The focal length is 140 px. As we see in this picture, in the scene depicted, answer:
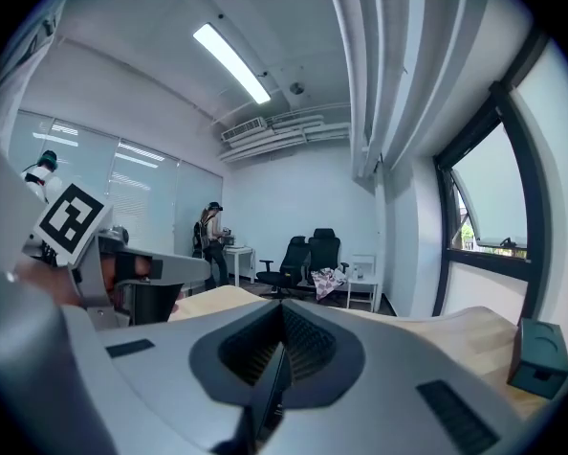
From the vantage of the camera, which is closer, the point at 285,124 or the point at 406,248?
the point at 406,248

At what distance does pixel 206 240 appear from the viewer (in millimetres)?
2286

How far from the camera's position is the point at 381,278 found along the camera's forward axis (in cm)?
166.0

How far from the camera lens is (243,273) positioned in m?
3.034

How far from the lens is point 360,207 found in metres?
2.228

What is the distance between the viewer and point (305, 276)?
7.100ft

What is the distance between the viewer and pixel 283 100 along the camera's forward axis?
2.117 metres

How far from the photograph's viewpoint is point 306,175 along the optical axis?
8.680 feet

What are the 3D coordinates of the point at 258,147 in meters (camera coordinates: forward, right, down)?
(2.650, -0.498, -1.600)

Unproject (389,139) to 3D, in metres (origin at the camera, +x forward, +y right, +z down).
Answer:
(1.240, 1.150, -0.959)

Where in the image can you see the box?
[540, 355]

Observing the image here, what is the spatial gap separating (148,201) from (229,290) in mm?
2282

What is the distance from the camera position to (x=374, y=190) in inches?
85.03

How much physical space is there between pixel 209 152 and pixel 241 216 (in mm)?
1613

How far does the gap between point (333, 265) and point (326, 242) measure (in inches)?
15.16

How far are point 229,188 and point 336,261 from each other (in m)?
2.867

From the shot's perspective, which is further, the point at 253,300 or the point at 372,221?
the point at 372,221

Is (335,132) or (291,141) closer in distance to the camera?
(335,132)
